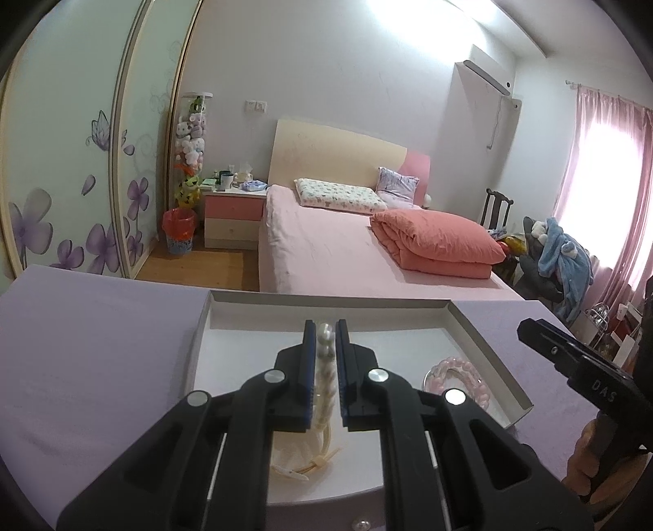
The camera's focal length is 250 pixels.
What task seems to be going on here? Handling small accessories in a white box
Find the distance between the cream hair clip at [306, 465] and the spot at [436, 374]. 18.0 cm
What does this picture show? A black gripper is working over a shallow white box on a purple table in a bedroom with a pink bed.
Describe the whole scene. A black gripper reaches over a shallow white box on a pale purple tabletop, with a cream-coloured item between its jaws and a pink beaded ring in the box. Behind the table is a bedroom with a pink bed, a folded pink quilt, a nightstand and pink curtains at a bright window. Sliding wardrobe doors with purple flowers stand on the left, and an air conditioner hangs on the wall.
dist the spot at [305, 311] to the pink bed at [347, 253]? 92.5 cm
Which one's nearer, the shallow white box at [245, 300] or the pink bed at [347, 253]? the shallow white box
